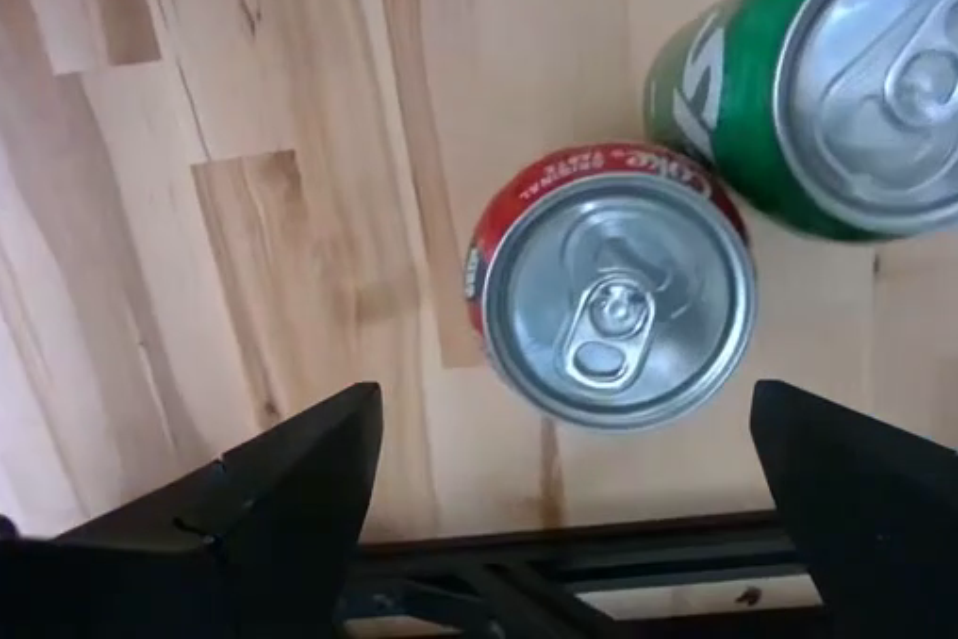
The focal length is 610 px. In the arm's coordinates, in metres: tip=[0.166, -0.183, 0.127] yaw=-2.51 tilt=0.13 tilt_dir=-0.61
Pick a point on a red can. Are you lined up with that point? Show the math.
Red can: at (617, 300)
Spot straight below the gripper: (570, 380)
Gap right in the picture: about 0.010 m
Gap up in the picture: about 0.017 m
Picture right, in the arm's axes = (cos(yaw), sin(yaw)) = (cos(-2.51), sin(-2.51)) = (-0.807, -0.590)
Picture up, in the arm's axes = (-sin(yaw), cos(yaw)) = (0.590, -0.807)
Move = gap right * picture right + gap up * picture up = 0.010 * (-0.807, -0.590) + 0.017 * (0.590, -0.807) = (0.002, -0.020) m
Goal = tip + move = (0.166, -0.183) + (0.002, -0.020) = (0.168, -0.203) m
Distance to move = sqrt(0.002^2 + (-0.020)^2) = 0.02010 m
Lined up (within 0.02 m)? 0.02010 >= 0.02, so no
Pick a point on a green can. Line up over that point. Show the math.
Green can: at (891, 81)
Spot straight below the gripper: (570, 380)
Gap right in the picture: about 0.057 m
Gap up in the picture: about 0.057 m
Picture right, in the arm's axes = (cos(yaw), sin(yaw)) = (cos(-2.51), sin(-2.51)) = (-0.807, -0.590)
Picture up, in the arm's axes = (-sin(yaw), cos(yaw)) = (0.590, -0.807)
Move = gap right * picture right + gap up * picture up = 0.057 * (-0.807, -0.590) + 0.057 * (0.590, -0.807) = (-0.012, -0.080) m
Goal = tip + move = (0.166, -0.183) + (-0.012, -0.080) = (0.154, -0.263) m
Distance to move = sqrt((-0.012)^2 + (-0.080)^2) = 0.081 m
Lined up to begin with (within 0.02 m)? 0.081 >= 0.02, so no
